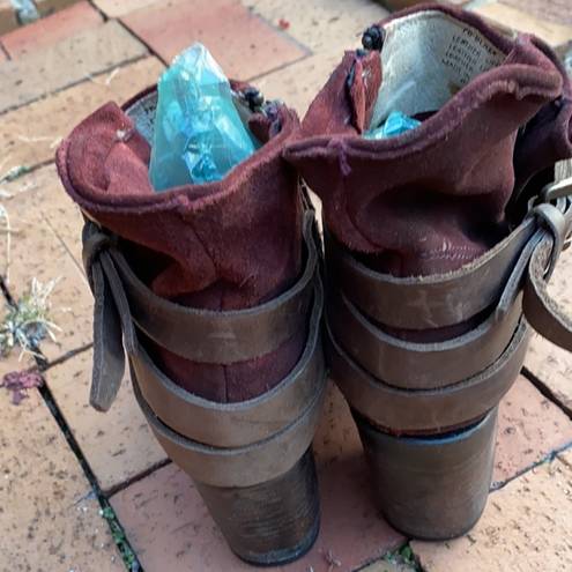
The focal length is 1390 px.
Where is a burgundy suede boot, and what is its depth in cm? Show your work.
Pixel: (209, 317)
Opposite edges: (140, 95), (286, 559)
Span in the image = sqrt((286 - 140)^2 + (559 - 95)^2) = 486 px
Actual span ≈ 21.7 cm
Depth = focal length * actual span / span in the image = 1390 * 21.7 / 486 = 62.1 cm
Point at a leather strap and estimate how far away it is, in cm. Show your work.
Pixel: (180, 319)
Opposite edges: (95, 319), (307, 310)
Span in the image = sqrt((307 - 95)^2 + (319 - 310)^2) = 212 px
Actual span ≈ 9.5 cm
Depth = focal length * actual span / span in the image = 1390 * 9.5 / 212 = 62.3 cm
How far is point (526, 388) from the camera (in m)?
0.811
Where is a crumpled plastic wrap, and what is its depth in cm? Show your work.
Pixel: (197, 124)
Opposite edges: (193, 183), (200, 44)
Span in the image = sqrt((200 - 193)^2 + (183 - 44)^2) = 139 px
Actual span ≈ 6.2 cm
Depth = focal length * actual span / span in the image = 1390 * 6.2 / 139 = 62.0 cm
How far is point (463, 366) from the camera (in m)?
0.635
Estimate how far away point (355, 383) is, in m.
0.661
